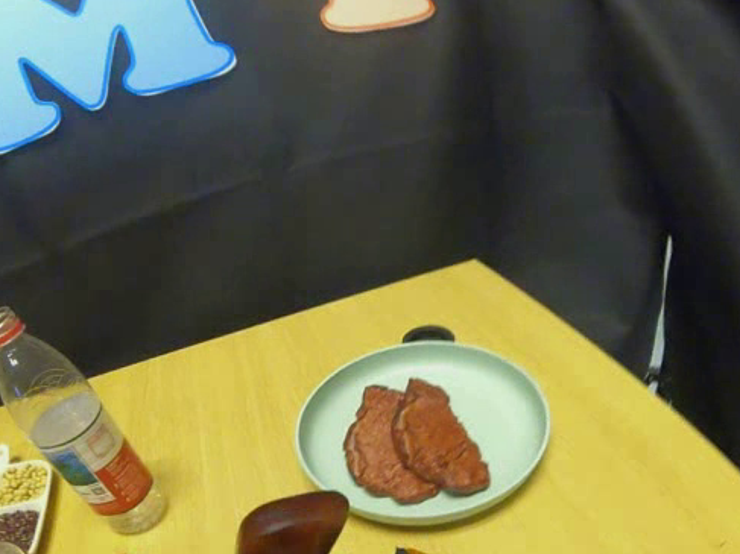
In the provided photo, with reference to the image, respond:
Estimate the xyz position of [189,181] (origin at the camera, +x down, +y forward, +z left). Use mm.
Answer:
(-150, 604, 229)

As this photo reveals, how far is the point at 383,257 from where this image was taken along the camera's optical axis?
726 mm

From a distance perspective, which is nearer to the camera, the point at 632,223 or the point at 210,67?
the point at 210,67

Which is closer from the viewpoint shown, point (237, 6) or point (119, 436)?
point (119, 436)

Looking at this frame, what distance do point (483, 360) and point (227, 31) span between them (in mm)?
557

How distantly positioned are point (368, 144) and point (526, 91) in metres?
0.274

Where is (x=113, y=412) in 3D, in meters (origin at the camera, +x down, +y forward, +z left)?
(0.168, 0.475, 0.286)

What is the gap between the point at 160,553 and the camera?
0.290 m

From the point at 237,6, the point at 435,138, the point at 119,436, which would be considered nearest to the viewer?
the point at 119,436

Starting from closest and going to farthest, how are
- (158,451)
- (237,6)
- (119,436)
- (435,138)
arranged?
1. (119,436)
2. (158,451)
3. (237,6)
4. (435,138)

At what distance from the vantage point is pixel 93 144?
21.49 inches

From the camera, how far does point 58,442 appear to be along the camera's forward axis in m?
0.260

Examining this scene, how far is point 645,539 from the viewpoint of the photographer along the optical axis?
0.830ft

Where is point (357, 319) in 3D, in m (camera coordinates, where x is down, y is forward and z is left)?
(0.057, 0.577, 0.014)

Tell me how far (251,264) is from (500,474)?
46.6 cm

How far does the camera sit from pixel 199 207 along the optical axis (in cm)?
61.7

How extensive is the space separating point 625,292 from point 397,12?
1.961 ft

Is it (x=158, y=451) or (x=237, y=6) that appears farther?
(x=237, y=6)

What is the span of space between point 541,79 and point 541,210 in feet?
0.776

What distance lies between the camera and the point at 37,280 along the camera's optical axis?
562 millimetres

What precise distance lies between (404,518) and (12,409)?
277mm

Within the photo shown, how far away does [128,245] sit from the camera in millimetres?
598

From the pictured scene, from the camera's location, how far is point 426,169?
703mm
